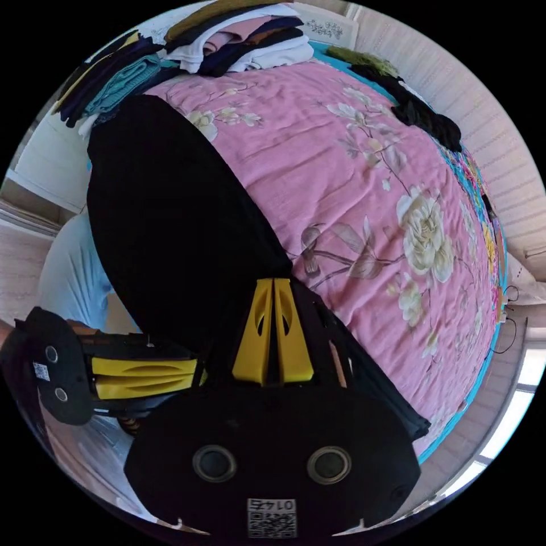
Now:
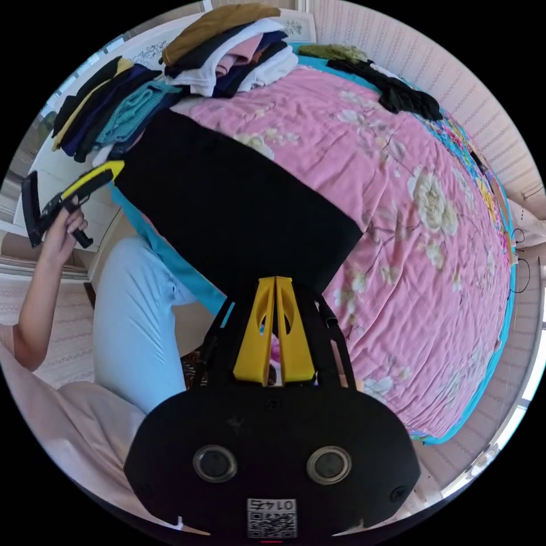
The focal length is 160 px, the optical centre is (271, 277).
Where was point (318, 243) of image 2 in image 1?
[218, 257]
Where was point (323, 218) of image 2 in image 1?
[237, 222]
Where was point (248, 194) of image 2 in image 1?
[161, 181]
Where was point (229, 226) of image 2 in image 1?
[132, 218]
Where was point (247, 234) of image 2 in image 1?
[143, 230]
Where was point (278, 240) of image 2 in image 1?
[170, 244]
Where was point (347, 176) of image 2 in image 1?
[305, 171]
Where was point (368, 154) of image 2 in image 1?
[351, 153]
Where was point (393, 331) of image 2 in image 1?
hidden
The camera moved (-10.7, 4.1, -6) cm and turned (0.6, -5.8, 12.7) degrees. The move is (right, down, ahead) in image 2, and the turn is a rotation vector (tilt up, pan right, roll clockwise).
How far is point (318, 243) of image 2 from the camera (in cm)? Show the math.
Same point in image 1: (218, 257)
Lens distortion: small
Without the rotation = (218, 257) rotated by (-0.6, 5.8, -12.7) degrees = (233, 269)
Shift in x = 233 - 318 = -85 px
Pixels from centre = 233 - 271 = -38 px
Depth = (focal length * move right - pixels from centre * move ahead) / shift = (160 * (-10.7) - (-38) * (-6)) / (-85) = (-1712 - 228) / (-85) = -1940 / (-85) = 22.8 cm
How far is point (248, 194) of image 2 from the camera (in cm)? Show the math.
Same point in image 1: (161, 181)
Lens distortion: too large to triangulate
Depth by eye: about 22.3 cm
